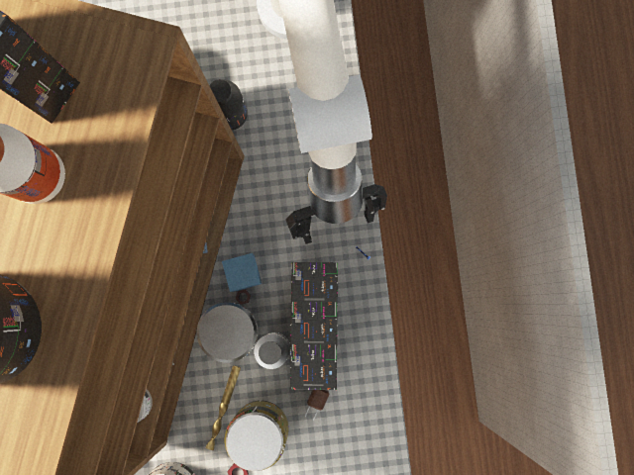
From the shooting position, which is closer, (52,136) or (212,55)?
(52,136)

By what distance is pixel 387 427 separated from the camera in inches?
56.83

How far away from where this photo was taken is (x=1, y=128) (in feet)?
2.213

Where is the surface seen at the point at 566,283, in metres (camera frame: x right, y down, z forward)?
(0.338, 0.062, 1.371)

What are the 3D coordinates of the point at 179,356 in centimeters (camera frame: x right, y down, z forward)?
(-19.6, 17.0, 144.2)

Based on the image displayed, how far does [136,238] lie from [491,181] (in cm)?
100.6

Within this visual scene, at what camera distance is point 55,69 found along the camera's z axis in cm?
72.3

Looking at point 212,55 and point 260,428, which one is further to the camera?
point 212,55

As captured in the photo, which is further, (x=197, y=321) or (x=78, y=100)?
(x=197, y=321)

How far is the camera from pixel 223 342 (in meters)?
1.417

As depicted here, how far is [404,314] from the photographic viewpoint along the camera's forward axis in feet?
7.767

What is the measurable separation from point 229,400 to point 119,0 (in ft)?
1.989

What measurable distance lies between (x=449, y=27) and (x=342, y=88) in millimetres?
1056

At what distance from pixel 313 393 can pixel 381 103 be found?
1129 millimetres

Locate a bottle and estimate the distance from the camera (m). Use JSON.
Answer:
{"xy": [230, 102], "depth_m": 1.343}

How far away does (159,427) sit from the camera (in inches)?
56.49

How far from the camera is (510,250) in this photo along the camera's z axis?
1727mm

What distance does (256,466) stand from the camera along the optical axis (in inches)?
50.87
